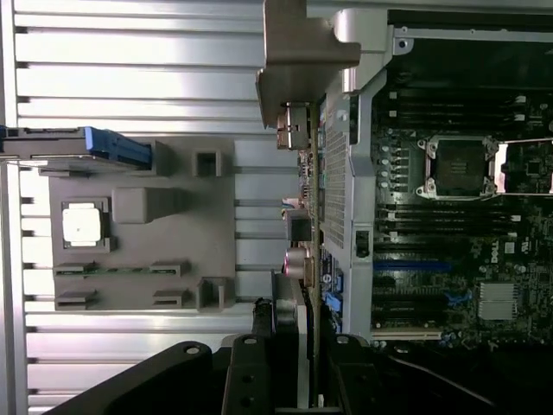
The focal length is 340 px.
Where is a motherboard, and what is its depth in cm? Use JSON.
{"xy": [461, 157], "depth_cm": 39.5}
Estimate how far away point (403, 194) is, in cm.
39.8
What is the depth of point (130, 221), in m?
0.266
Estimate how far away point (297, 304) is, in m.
0.120
